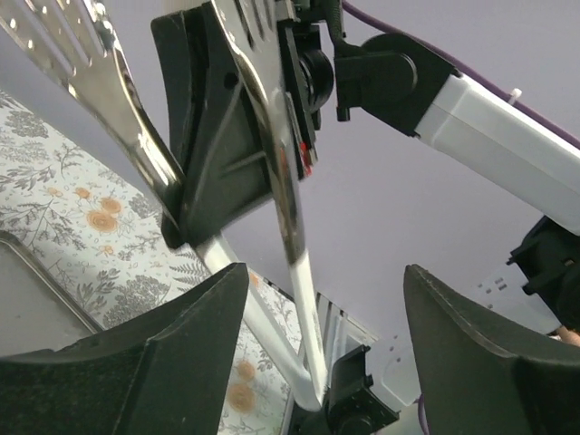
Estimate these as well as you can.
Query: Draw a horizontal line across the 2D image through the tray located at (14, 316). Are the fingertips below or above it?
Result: above
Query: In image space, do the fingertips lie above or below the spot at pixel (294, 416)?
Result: above
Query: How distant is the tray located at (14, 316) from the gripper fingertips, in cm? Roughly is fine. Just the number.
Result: 39
